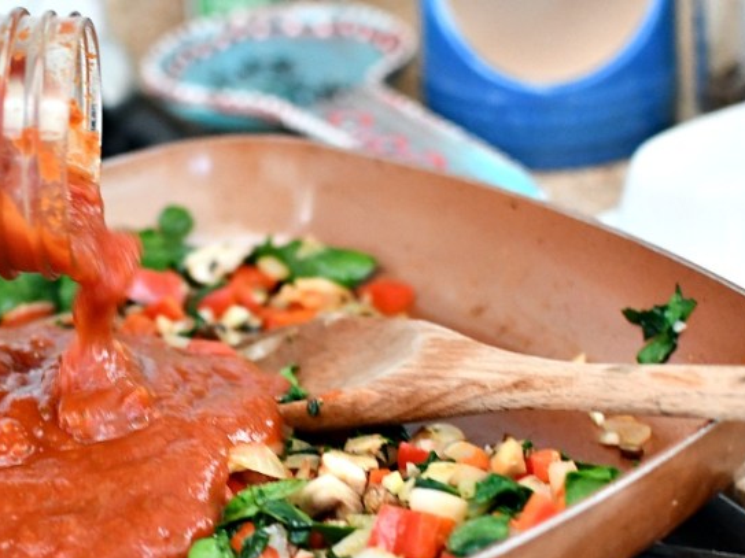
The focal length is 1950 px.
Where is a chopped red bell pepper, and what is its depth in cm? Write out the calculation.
Pixel: (410, 534)
Edges: (373, 527), (445, 540)
Apparent size = sqrt((445 - 373)^2 + (540 - 527)^2) = 73 px
Real size: about 1.9 cm
Depth = focal length * real size / apparent size = 1950 * 1.9 / 73 = 50.8 cm
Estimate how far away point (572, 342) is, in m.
0.617
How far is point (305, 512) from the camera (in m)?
0.536
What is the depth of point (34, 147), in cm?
49.1
